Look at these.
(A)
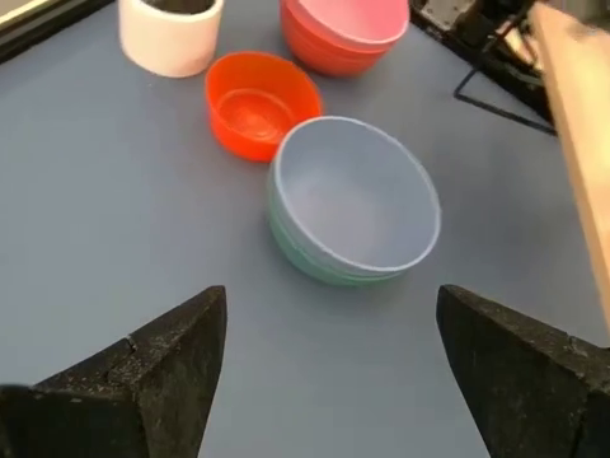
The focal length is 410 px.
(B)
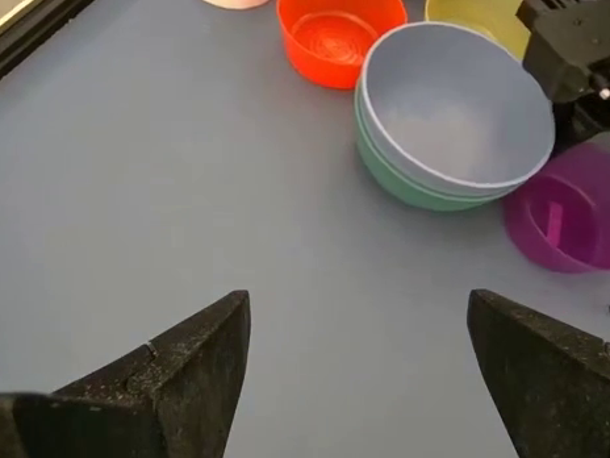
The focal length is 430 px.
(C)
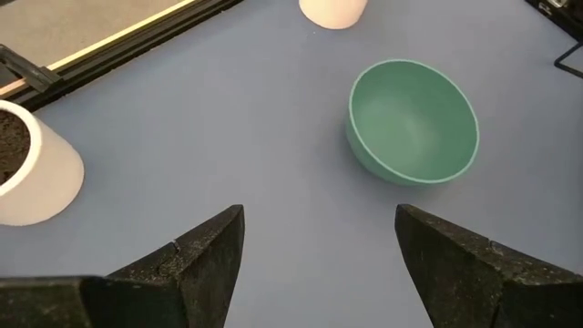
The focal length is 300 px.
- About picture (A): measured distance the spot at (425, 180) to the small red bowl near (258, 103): 20.7 cm
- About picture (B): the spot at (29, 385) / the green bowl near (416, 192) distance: 29.8 cm
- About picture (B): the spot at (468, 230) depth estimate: 37.5 cm
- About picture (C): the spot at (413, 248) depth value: 9.3 cm
